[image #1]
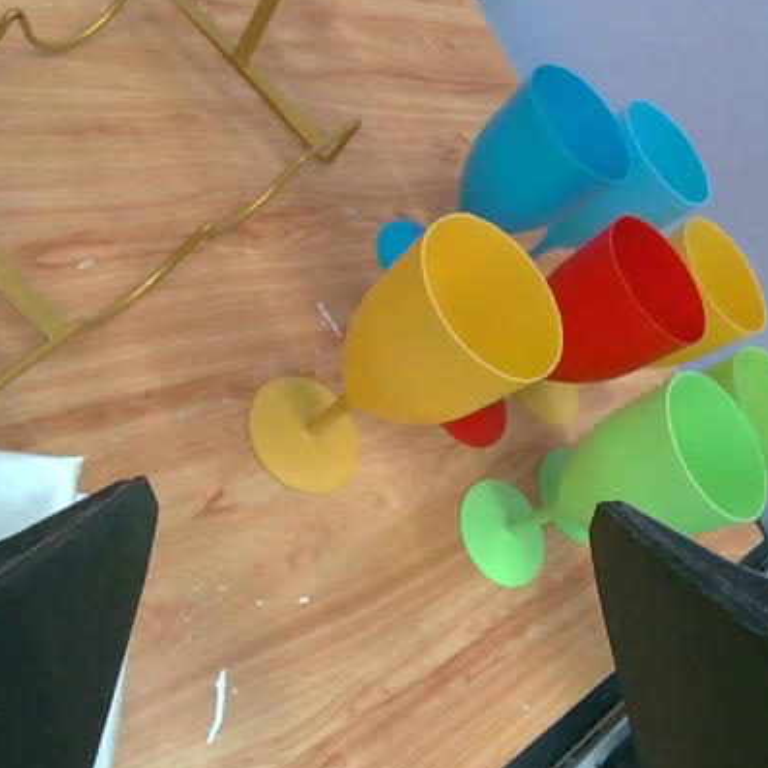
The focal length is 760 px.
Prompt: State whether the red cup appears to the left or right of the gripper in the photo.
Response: Right.

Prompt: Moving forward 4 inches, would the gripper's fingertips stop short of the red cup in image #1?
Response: Yes.

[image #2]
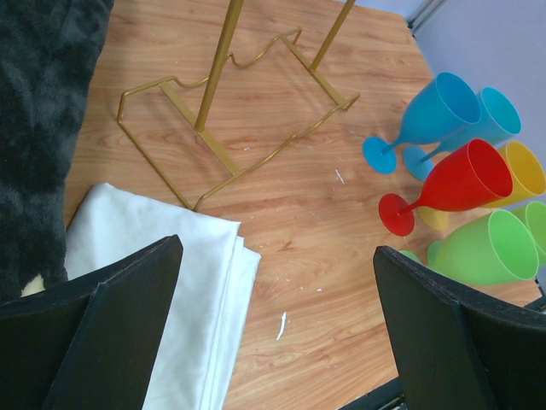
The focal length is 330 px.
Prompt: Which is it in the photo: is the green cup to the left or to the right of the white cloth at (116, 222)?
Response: Right.

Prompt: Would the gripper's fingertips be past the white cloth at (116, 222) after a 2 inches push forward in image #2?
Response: No.

